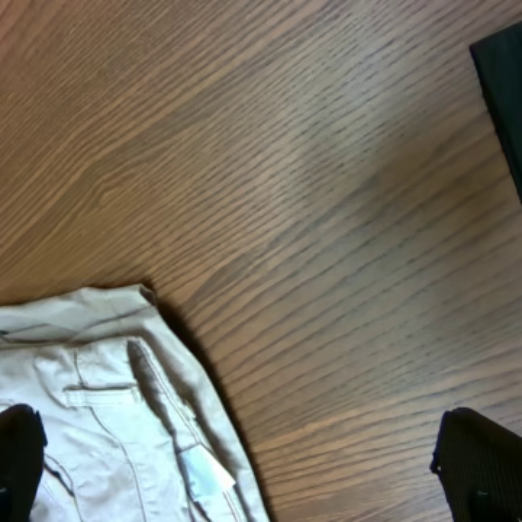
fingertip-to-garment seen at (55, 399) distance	273 millimeters
